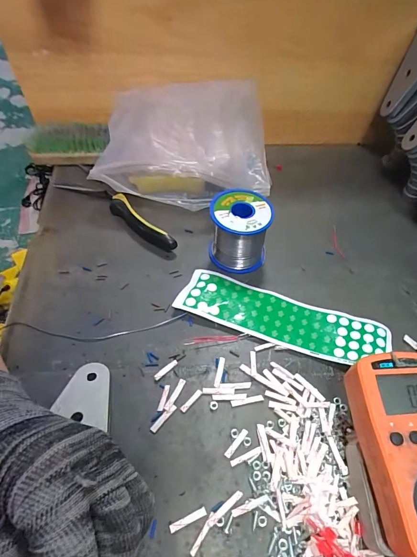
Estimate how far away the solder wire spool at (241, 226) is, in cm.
37.2
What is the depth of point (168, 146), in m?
0.37
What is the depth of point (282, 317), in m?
0.34
